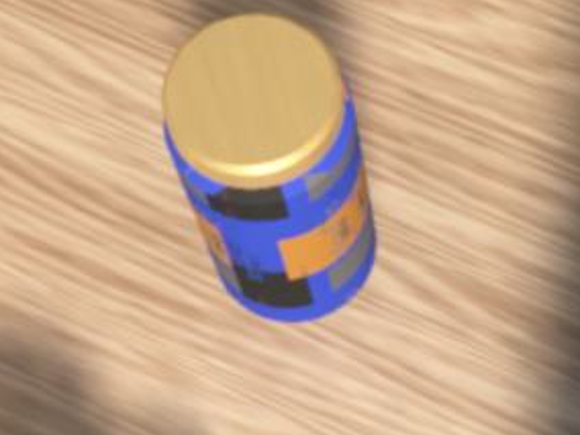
**Question:** What's the length of the vector from pixel (395, 170) to the jar at (272, 164)?
**Answer:** About 16 cm apart.

**Question:** Camera distance of the jar at (272, 164)?
**Answer:** The jar at (272, 164) sits about 59 cm away.

**Question:** quick q: pixel (246, 180) farther from cam than pixel (164, 303)? Write 1 for yes and 0 for no.
**Answer:** 0

**Question:** How far are pixel (246, 180) and pixel (391, 3) from each other?
**Answer:** Best guess: 19 cm.

**Question:** How much distance separates the camera from pixel (395, 170)?
**Answer:** I'd estimate 74 cm.

**Question:** Quick one: depth of pixel (72, 213)?
**Answer:** Looks like 75 cm.

**Question:** So how far away from us is pixel (146, 137) in this picture?
**Answer:** Somewhere near 76 cm.

**Question:** Estimate the distance between the camera and pixel (391, 3).
**Answer:** 77 cm from the camera.

